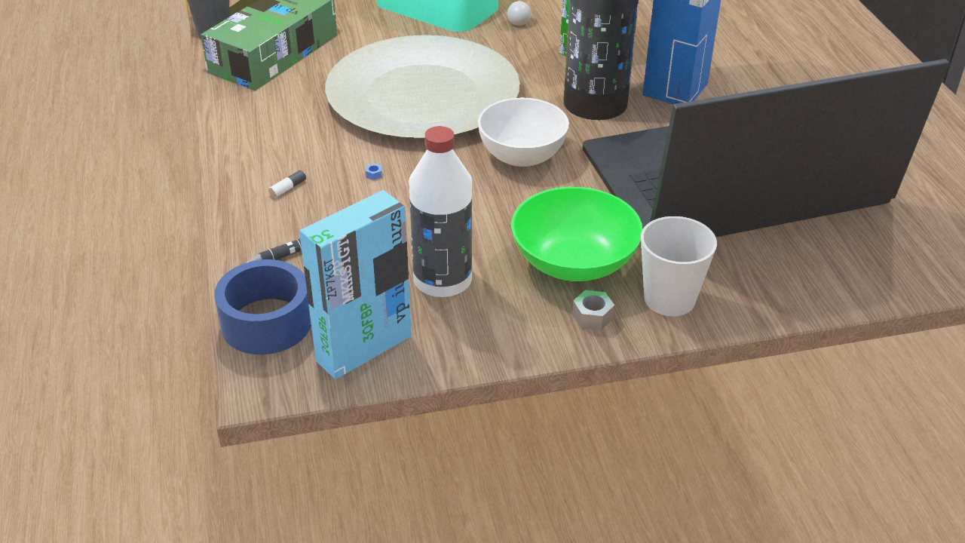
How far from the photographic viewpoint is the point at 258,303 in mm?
1239

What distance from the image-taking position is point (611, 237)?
4.295 feet

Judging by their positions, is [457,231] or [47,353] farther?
[47,353]

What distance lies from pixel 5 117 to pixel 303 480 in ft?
4.938

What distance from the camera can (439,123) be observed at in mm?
1502

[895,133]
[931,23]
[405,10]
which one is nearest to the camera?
[895,133]

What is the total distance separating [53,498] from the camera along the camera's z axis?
201.6 cm

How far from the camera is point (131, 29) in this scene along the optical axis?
10.855ft

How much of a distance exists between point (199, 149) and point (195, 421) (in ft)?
2.768

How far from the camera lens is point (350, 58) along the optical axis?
1.603m

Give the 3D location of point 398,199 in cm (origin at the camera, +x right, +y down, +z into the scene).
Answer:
(-10.3, -8.8, 138.4)

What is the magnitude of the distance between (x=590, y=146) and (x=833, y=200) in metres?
0.308

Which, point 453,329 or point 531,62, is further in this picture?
point 531,62

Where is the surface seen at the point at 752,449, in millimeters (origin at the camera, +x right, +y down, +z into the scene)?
(503, 333, 2111)

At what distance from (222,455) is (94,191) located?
929 mm

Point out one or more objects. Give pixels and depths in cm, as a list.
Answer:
- battery (286,184): 138.6 cm
- plate (419,84): 157.8 cm

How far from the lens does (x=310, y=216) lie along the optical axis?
1.357 meters

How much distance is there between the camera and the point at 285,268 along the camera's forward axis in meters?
1.211
